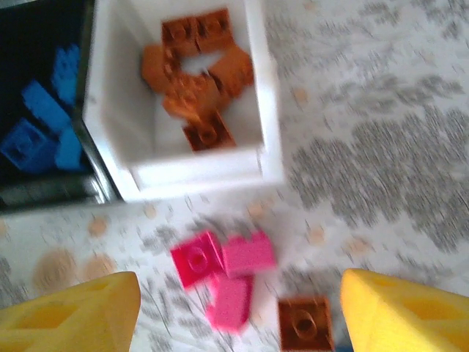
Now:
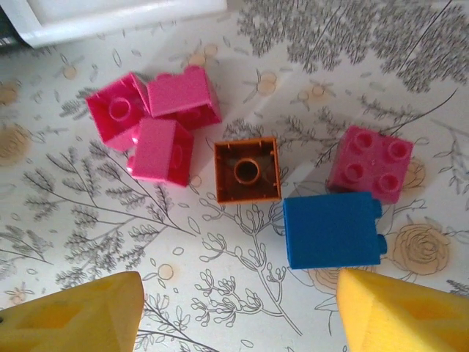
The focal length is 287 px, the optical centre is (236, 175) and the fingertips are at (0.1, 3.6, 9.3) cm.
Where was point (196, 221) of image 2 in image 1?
out of view
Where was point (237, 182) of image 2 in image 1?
[297, 335]
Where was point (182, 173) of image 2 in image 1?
[246, 316]
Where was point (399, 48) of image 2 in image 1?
[428, 211]
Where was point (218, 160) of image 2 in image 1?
[280, 316]
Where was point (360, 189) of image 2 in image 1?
out of view
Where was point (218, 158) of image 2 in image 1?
[281, 313]
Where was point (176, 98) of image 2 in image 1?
[247, 261]
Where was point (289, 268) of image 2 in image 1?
out of view
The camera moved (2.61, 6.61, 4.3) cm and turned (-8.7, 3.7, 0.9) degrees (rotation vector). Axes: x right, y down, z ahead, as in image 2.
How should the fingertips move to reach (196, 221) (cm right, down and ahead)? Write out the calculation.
Same point in image 1: out of view, so can't triangulate
Estimated depth ≈ 16.6 cm
Right of the camera = (x - centre x) · depth / focal length = (196 - 236) · 16.6 / 287 = -2.3 cm
Down from the camera = (y - centre y) · depth / focal length = (221 - 175) · 16.6 / 287 = 2.7 cm
From the fingertips = (right, down, depth) - fingertips = (-2.3, 2.7, 16.6) - (0.1, 3.6, 9.3) = (-2.4, -0.9, 7.3) cm
Between the fingers? no
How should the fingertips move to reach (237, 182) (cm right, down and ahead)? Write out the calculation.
Same point in image 1: (297, 335)
Lens distortion: small
With the camera's turn undone = (297, 335) rotated by (8.7, -3.7, -0.9) degrees = (276, 280)
Disparity in y = 280 - 182 = 98 px
Pixels from centre = 280 - 175 = 105 px
Depth = (focal length · move down - pixels from centre · move ahead) / disparity = (287 · 6.61 - 105 · 4.3) / 98 = (1897.07 - 451.5) / 98 = 1445.57 / 98 = 14.8 cm
Right of the camera = (x - centre x) · depth / focal length = (237 - 236) · 14.8 / 287 = 0.1 cm
Down from the camera = (y - centre y) · depth / focal length = (182 - 175) · 14.8 / 287 = 0.4 cm
From the fingertips = (right, down, depth) - fingertips = (0.1, 0.4, 14.8) - (0.1, 3.6, 9.3) = (0.0, -3.2, 5.5) cm
Between the fingers? no
